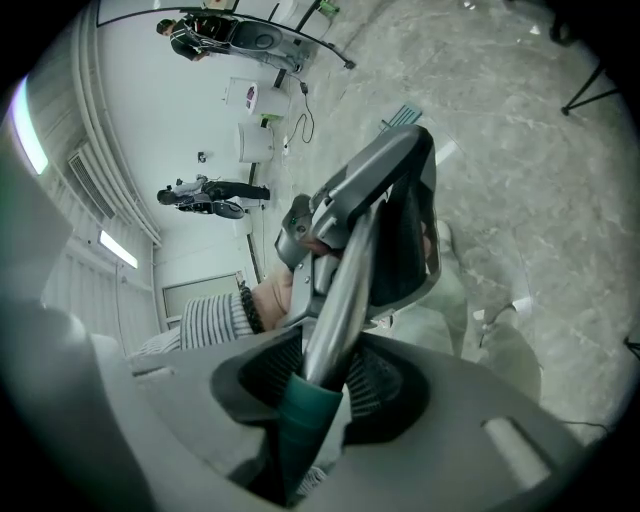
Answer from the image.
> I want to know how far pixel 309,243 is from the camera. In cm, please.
12.2 cm.
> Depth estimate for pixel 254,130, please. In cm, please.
164.0 cm.
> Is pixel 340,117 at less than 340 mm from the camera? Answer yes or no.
No.
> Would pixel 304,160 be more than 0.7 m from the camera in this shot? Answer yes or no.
Yes.
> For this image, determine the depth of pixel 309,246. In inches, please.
4.8 in.
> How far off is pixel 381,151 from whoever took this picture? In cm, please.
7.8 cm.
